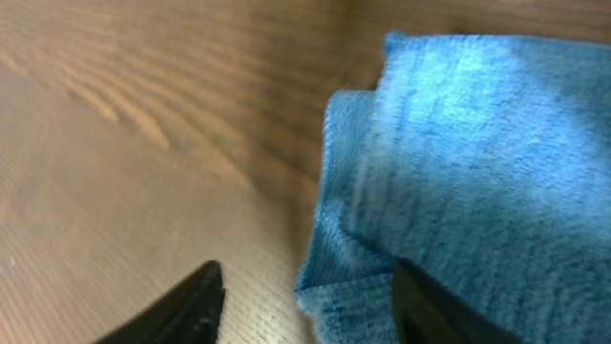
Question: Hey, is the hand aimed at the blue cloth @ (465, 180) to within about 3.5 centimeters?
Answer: No.

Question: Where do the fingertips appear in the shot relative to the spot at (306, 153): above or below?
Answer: Below.

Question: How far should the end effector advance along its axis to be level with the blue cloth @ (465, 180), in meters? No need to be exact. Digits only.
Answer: 0.02

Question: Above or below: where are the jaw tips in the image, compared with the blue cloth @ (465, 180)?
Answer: Below.

